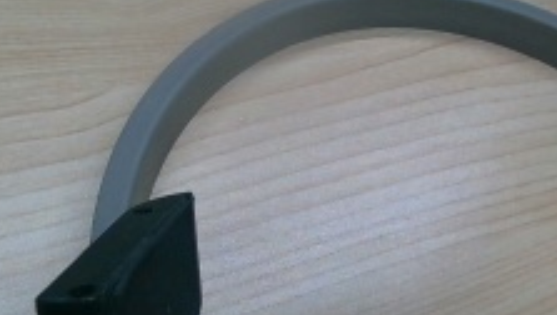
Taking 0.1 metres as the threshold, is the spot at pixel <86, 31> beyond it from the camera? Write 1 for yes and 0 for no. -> 1
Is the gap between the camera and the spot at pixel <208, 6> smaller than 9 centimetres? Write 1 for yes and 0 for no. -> 0
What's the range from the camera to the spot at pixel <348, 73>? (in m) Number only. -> 0.187
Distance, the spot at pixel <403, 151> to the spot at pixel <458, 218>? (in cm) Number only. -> 2.8
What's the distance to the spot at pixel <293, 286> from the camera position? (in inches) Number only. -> 5.4
